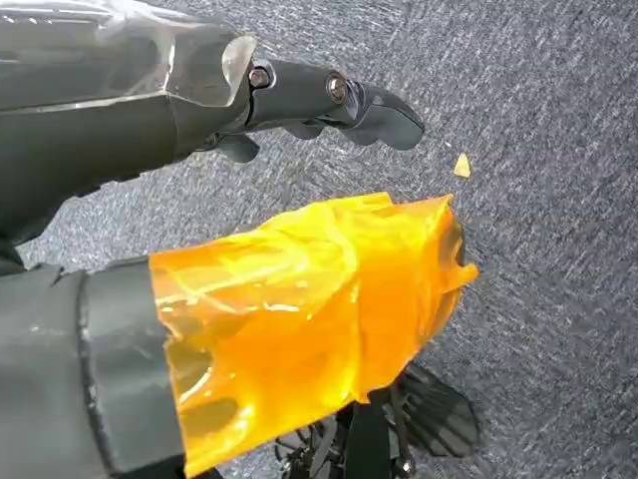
<question>Does the photo show a small orange scrap? Write 1 for yes and 0 for no.</question>
<answer>1</answer>
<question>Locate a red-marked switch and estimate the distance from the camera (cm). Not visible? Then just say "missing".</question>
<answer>missing</answer>
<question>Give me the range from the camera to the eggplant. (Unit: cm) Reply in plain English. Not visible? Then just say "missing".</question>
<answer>missing</answer>
<question>For this image, determine the depth of the spot at (418, 84). (Unit: cm) Reply in plain English.</question>
<answer>The spot at (418, 84) sits 61.0 cm from the camera.</answer>
